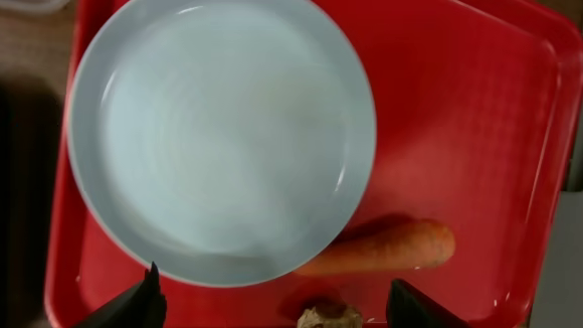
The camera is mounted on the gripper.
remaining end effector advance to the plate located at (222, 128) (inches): 5
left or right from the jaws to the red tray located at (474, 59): right
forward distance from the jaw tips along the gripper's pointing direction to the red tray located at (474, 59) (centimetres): 22
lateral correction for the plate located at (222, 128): left
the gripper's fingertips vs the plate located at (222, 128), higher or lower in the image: lower
